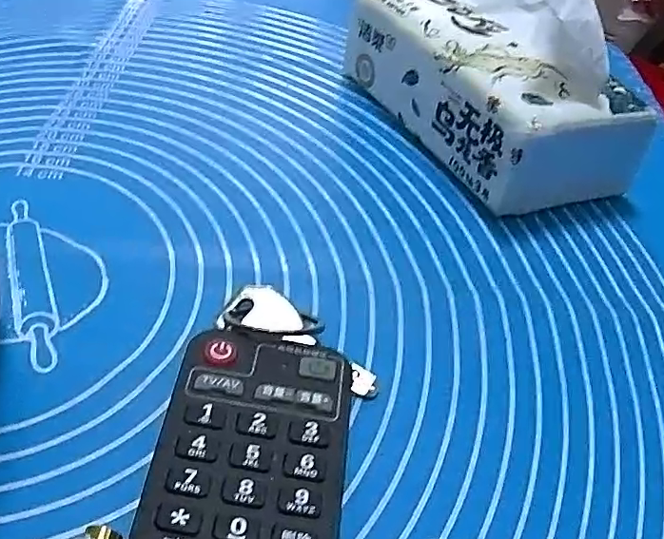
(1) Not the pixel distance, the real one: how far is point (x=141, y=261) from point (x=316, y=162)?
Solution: Roughly 97 mm.
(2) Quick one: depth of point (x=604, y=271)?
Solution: Estimated at 288 mm.
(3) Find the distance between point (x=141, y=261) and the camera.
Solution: About 247 mm from the camera.
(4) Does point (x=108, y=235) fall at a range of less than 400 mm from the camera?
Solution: Yes.
